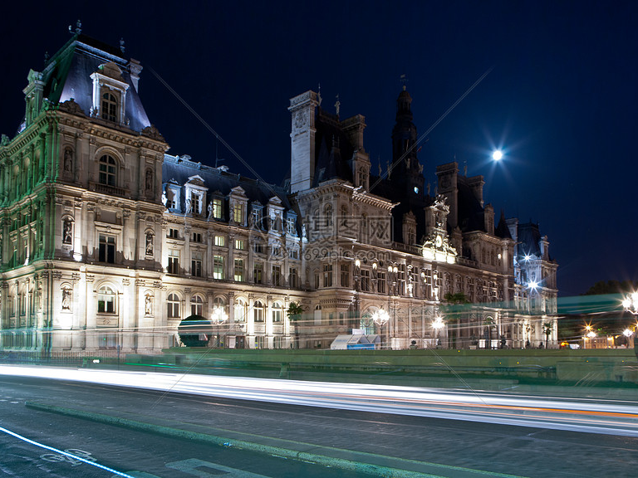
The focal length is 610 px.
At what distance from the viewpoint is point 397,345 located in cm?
6566

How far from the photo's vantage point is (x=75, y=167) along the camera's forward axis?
4449 cm

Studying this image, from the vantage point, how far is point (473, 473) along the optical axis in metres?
7.70

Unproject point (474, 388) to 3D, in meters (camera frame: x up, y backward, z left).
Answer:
(-5.24, -21.24, -5.44)

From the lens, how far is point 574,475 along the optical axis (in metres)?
8.12

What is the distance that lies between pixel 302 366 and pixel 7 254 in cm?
2907

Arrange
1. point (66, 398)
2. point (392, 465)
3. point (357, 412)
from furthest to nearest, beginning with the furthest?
1. point (66, 398)
2. point (357, 412)
3. point (392, 465)

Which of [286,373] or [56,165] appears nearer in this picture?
[286,373]

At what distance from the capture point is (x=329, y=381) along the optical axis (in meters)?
24.8

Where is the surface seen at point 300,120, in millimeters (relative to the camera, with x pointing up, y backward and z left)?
(12957, -66631, 2045)

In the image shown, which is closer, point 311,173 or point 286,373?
point 286,373

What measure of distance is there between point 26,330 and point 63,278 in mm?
4923

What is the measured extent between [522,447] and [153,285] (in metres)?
41.5

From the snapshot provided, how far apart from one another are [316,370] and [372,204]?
35.5 m

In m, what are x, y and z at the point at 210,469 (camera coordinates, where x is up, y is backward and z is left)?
(-3.30, -8.72, 1.55)

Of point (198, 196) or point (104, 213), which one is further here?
point (198, 196)

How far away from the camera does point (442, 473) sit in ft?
25.3

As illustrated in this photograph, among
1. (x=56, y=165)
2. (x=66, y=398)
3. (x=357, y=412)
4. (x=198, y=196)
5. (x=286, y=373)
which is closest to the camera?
(x=357, y=412)

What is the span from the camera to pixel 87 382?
83.3 ft

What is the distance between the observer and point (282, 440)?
10.1 meters

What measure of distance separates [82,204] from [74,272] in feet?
16.8

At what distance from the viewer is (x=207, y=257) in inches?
2178

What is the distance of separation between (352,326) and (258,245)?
12.5 m
